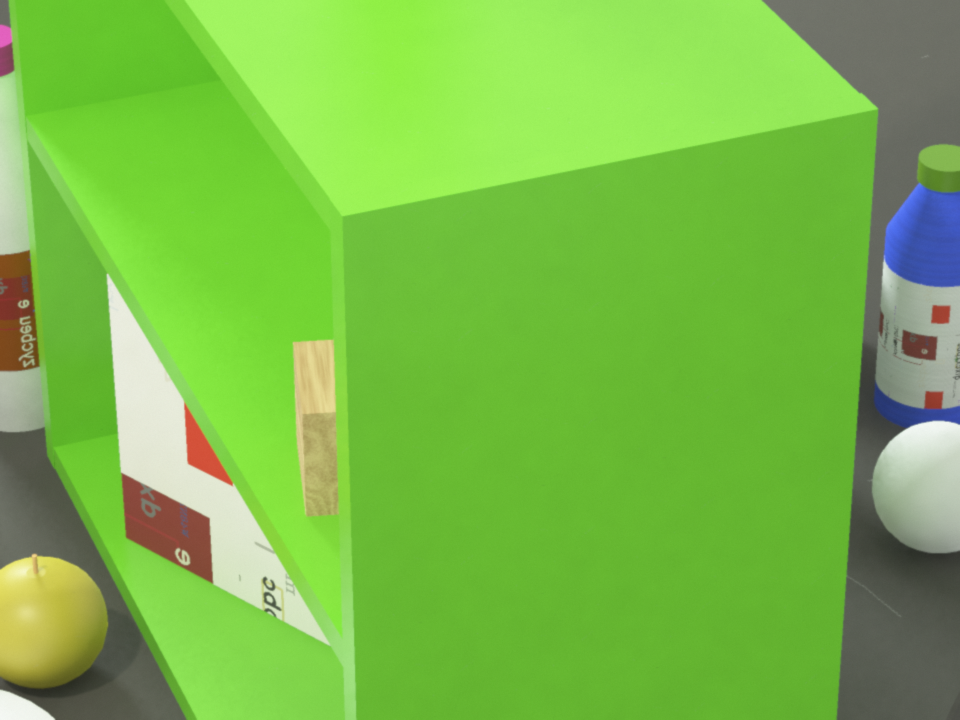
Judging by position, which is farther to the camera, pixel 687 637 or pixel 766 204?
pixel 687 637

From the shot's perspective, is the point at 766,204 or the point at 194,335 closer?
the point at 766,204

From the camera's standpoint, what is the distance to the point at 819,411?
139.0 cm

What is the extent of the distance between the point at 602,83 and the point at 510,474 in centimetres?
15.8

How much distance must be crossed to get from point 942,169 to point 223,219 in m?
0.410

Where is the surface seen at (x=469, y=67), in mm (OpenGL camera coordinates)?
(-4, 116, -1354)

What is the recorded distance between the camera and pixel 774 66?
1.354 meters

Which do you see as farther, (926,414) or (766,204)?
(926,414)

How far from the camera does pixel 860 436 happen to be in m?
1.894

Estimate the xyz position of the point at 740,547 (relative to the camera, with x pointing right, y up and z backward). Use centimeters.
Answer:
(10.8, -7.8, -141.2)

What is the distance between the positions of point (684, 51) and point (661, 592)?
22.4 centimetres

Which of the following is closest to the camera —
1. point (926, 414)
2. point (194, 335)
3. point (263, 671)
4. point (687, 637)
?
point (687, 637)

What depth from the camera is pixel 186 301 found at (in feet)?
5.240

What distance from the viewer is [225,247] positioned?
1639 millimetres

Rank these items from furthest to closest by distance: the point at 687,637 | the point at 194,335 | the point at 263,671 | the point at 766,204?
the point at 263,671 > the point at 194,335 > the point at 687,637 > the point at 766,204

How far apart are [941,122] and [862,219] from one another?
87.2 centimetres

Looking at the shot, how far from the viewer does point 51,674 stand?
1679 millimetres

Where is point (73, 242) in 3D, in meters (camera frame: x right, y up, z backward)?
(-0.215, 0.062, -1.800)

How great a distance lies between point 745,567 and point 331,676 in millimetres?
335

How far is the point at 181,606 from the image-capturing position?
1.739m

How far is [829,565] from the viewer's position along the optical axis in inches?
56.54

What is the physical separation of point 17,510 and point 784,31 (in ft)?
2.056

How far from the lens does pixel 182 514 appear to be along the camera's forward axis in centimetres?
174.6
